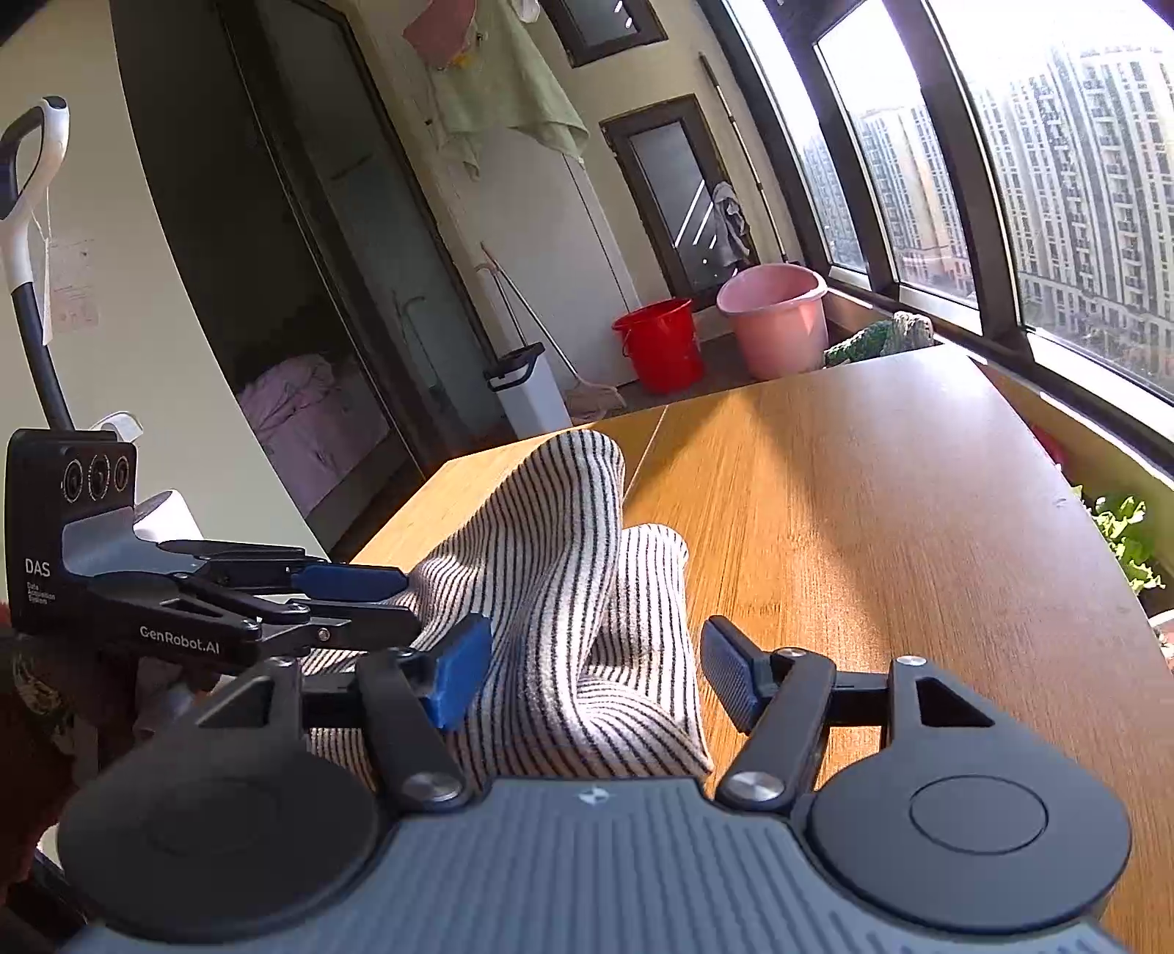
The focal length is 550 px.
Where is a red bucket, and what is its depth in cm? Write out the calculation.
Position in the image: (660, 344)
Endpoints: (631, 361), (696, 336)
Size in the image = sqrt((696 - 631)**2 + (361 - 336)**2) = 70 px
True size ~ 28.3 cm
Distance = focal length * true size / size in the image = 550 * 28.3 / 70 = 222.4 cm
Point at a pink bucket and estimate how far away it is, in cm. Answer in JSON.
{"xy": [777, 315], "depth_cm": 173.7}
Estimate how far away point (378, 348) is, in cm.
153.5
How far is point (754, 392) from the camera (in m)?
0.45
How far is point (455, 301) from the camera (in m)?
2.29
